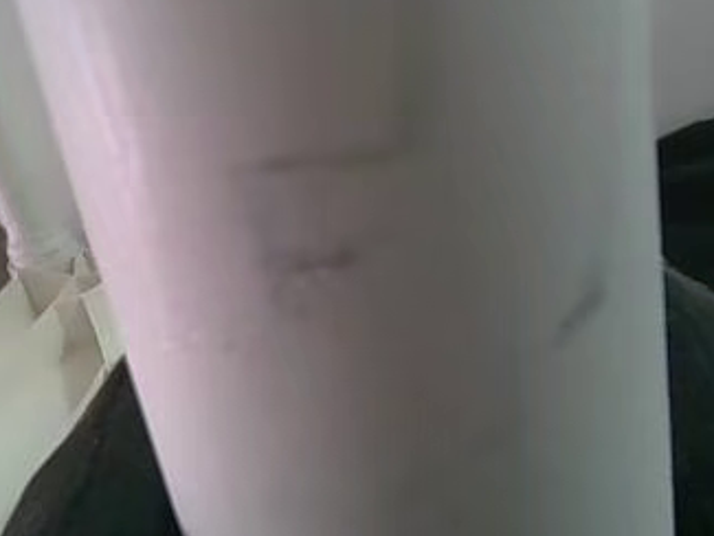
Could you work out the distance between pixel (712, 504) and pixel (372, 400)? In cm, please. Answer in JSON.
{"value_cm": 2.5}
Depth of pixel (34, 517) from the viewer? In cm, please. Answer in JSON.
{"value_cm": 6.4}
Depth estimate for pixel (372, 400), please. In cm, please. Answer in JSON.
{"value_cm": 5.5}
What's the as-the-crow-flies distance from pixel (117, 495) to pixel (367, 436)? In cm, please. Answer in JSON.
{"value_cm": 2.0}
